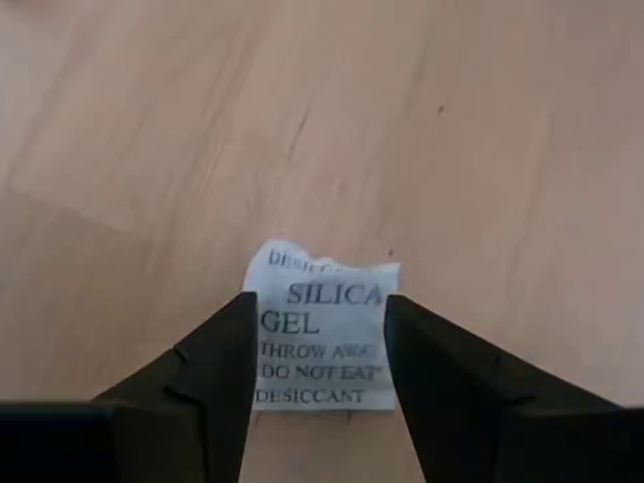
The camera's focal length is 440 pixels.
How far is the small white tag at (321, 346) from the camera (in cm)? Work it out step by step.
Physical size ≈ 4.1 cm
Edges: (321, 259), (321, 409)
Size in pixels = 409 − 259 = 150 px
Depth = focal length × physical size ÷ size in pixels = 440 × 4.1 ÷ 150 = 12.0 cm
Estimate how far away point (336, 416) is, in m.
0.118
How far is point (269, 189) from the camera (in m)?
0.123
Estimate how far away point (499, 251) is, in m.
0.132
